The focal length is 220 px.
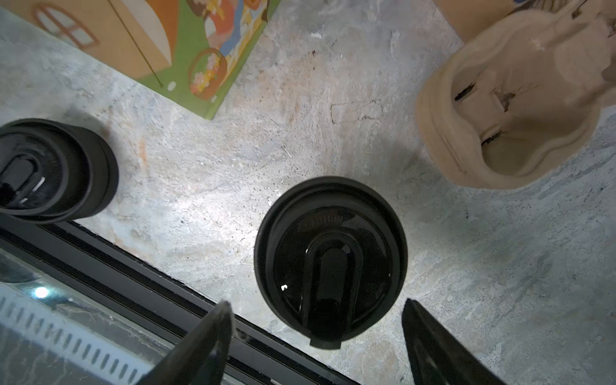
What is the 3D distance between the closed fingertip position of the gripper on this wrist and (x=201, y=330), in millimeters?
45

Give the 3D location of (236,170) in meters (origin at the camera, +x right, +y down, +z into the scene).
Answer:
(-0.082, -0.019, 0.231)

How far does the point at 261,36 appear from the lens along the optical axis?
223 mm

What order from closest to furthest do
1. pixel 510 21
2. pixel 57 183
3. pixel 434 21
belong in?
pixel 510 21
pixel 57 183
pixel 434 21

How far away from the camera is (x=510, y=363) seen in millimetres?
251

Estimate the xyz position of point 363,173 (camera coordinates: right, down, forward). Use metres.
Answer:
(0.054, -0.016, 0.234)

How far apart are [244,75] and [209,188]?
0.12 m

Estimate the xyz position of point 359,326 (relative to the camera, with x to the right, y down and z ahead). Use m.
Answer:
(0.026, 0.071, 0.122)

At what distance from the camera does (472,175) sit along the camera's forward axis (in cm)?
16.5

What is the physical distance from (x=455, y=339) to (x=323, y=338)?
0.206 ft

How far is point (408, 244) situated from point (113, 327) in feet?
1.08

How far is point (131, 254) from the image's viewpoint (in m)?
0.23

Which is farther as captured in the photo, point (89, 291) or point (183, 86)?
point (89, 291)

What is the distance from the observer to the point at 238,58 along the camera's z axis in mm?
209

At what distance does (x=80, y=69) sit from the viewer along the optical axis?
0.722 feet

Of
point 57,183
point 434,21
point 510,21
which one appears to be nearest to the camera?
point 510,21

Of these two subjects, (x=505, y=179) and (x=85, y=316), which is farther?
(x=85, y=316)

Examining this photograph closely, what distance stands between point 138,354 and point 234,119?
0.850 ft

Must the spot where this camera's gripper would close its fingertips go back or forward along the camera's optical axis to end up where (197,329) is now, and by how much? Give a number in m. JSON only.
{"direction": "back", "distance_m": 0.021}

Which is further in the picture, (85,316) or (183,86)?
(85,316)

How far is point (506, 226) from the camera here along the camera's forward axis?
0.793 ft

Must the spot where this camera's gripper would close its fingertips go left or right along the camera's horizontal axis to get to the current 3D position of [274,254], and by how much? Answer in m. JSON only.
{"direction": "left", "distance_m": 0.022}

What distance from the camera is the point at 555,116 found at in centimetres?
17.2

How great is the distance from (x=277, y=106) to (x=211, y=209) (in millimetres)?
125

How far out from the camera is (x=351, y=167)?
0.23m

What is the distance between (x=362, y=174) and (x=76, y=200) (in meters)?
0.28

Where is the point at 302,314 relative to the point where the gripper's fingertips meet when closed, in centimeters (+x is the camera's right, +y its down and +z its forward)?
(-0.7, 1.3, 2.4)
